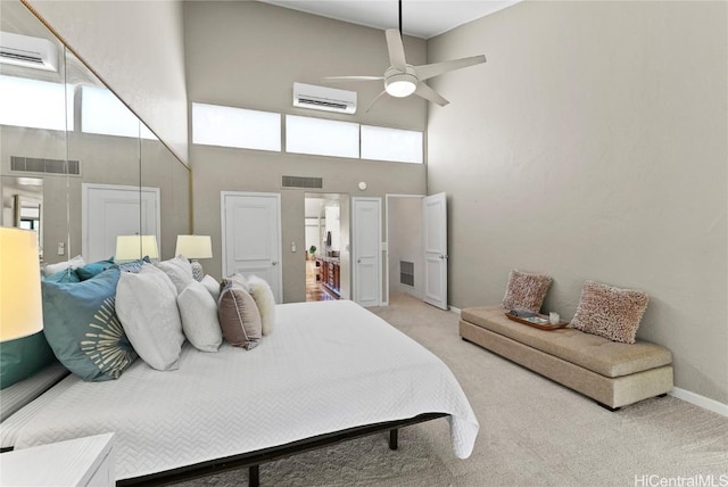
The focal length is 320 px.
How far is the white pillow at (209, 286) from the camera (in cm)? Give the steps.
Endpoints: (202, 277), (218, 296)
Actual span ≈ 18.0 cm
Span in the image = √((218 − 202)² + (296 − 277)²) = 25 px
Distance = focal length × actual span / span in the image = 320 × 18.0 / 25 = 230.4 cm
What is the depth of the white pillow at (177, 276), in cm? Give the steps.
Endpoints: (156, 262), (180, 292)
Actual span ≈ 27.4 cm
Span in the image = √((180 − 156)² + (292 − 262)²) = 38 px
Distance = focal length × actual span / span in the image = 320 × 27.4 / 38 = 230.7 cm
